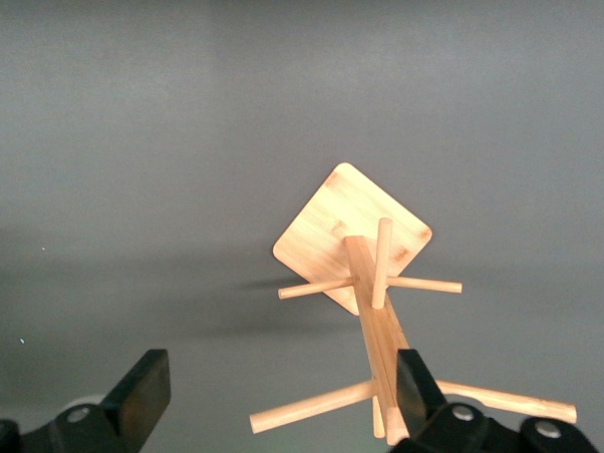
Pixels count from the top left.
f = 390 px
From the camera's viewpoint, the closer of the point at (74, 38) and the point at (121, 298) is the point at (74, 38).
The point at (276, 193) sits 0.52 m from the camera.
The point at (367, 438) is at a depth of 0.61 m.
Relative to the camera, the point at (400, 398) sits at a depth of 0.14 m.
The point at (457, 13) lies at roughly 0.46 m from the camera.
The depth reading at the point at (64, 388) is 0.60 m.
